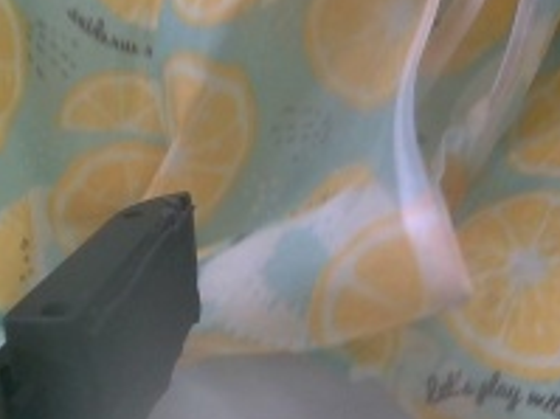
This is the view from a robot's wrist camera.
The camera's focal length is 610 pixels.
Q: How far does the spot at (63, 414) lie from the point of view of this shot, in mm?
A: around 66 mm
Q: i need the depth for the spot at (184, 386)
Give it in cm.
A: around 20.2 cm
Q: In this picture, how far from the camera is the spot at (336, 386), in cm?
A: around 18.9 cm
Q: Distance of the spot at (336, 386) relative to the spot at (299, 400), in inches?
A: around 0.5 in
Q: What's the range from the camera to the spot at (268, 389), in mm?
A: around 194 mm
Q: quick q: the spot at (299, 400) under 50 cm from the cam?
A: yes
